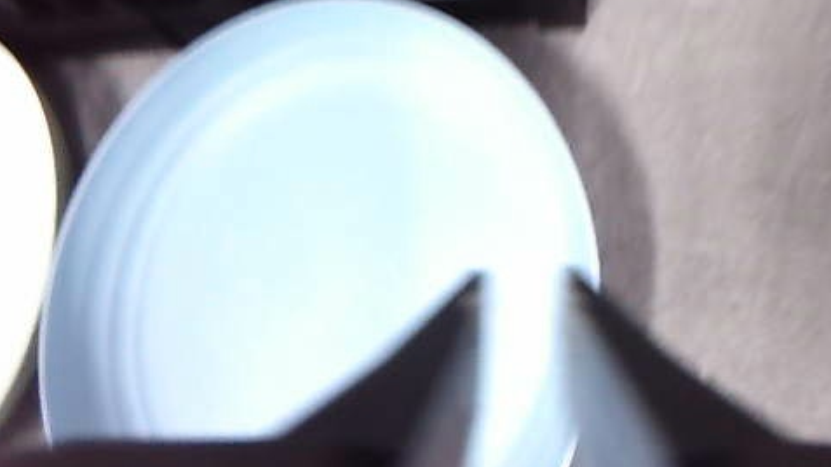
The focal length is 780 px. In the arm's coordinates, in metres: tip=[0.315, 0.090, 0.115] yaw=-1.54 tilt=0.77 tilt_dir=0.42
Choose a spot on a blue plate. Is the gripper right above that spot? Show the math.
Blue plate: pixel (323, 194)
Spot straight below the gripper: (647, 338)
Gap right in the image ≈ -0.110 m
Gap up in the image ≈ 0.050 m
Image right, in the arm's axes = (cos(yaw), sin(yaw)) = (cos(-1.54), sin(-1.54)) = (0.031, -1.000)
Image up, in the arm's axes = (-sin(yaw), cos(yaw)) = (1.000, 0.031)
Move = gap right × image right + gap up × image up = -0.110 × (0.031, -1.000) + 0.050 × (1.000, 0.031) = (0.047, 0.112) m
New position = tip + move = (0.315, 0.090) + (0.047, 0.112) = (0.362, 0.202) m
Length of the move = √(0.047² + 0.112²) = 0.121 m
Lined up (within 0.02 m)? 0.121 ≥ 0.02, so no
